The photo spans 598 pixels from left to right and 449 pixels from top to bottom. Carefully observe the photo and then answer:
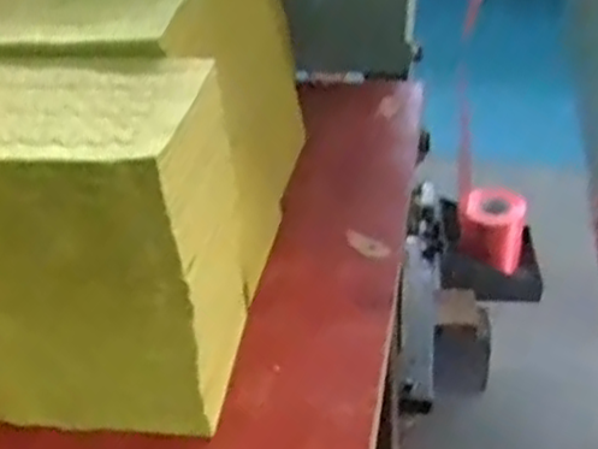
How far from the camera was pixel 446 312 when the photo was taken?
5.268 ft

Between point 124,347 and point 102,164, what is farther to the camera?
point 124,347

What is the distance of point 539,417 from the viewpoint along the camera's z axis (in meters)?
1.556

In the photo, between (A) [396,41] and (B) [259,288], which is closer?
(B) [259,288]

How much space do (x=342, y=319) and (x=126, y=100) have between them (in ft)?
0.775

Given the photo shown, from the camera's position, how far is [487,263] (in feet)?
5.504

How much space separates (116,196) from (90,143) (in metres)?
0.033

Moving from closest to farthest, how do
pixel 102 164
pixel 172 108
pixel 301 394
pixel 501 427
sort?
pixel 102 164 → pixel 172 108 → pixel 301 394 → pixel 501 427

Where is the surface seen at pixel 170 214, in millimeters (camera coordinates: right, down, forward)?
(-67, -5, 451)

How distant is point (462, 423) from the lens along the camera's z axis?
59.71 inches

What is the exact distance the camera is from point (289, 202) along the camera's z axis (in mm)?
715

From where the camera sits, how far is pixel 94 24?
56.1 cm

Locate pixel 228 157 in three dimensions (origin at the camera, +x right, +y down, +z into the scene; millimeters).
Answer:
(-47, -45, 573)

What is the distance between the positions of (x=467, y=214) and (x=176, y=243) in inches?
48.45

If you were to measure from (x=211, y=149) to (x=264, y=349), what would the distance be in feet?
0.500

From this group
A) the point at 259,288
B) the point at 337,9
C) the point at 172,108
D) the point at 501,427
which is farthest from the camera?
the point at 501,427

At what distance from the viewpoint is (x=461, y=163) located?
1.564 m

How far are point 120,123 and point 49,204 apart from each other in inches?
2.30

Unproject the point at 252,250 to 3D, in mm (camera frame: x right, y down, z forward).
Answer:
(-34, 19, 634)

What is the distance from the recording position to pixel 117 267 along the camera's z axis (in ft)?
1.582

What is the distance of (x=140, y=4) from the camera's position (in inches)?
22.27

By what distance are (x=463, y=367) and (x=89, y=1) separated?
3.756ft

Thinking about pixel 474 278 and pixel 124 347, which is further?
pixel 474 278
